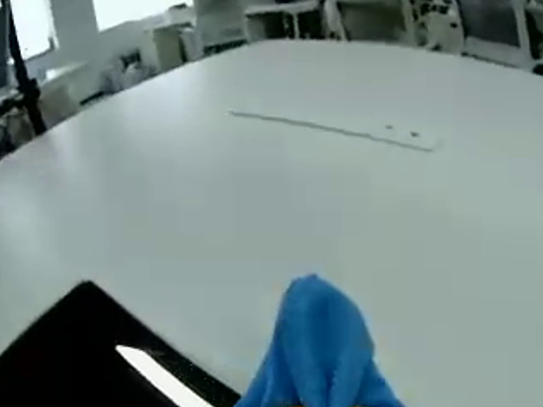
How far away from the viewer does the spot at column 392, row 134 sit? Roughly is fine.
0.40 m
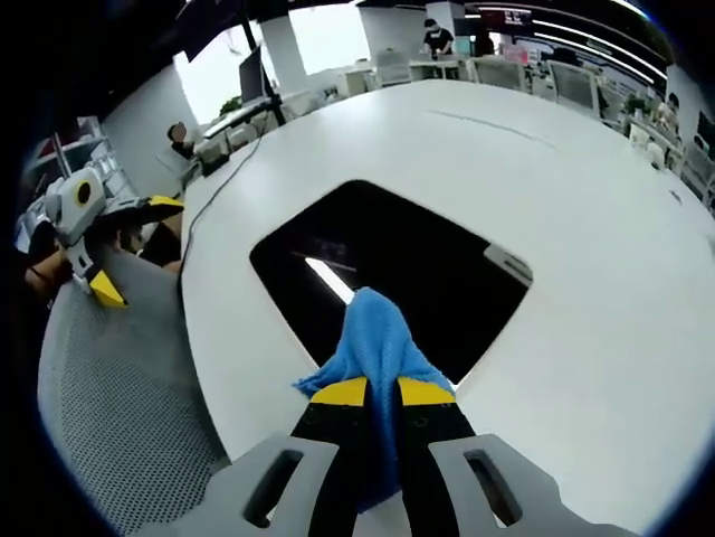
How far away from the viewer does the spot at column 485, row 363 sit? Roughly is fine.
0.12 m
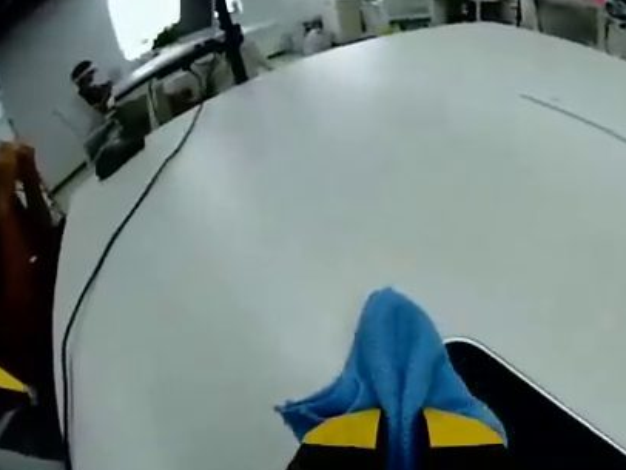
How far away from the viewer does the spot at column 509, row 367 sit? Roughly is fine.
0.11 m
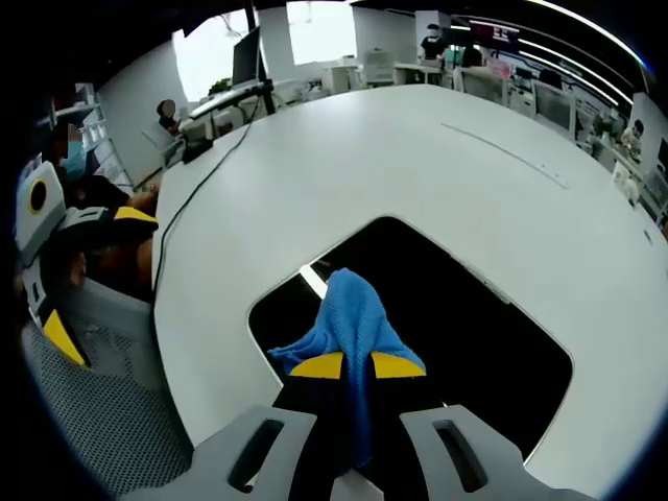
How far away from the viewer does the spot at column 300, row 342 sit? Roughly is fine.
0.12 m
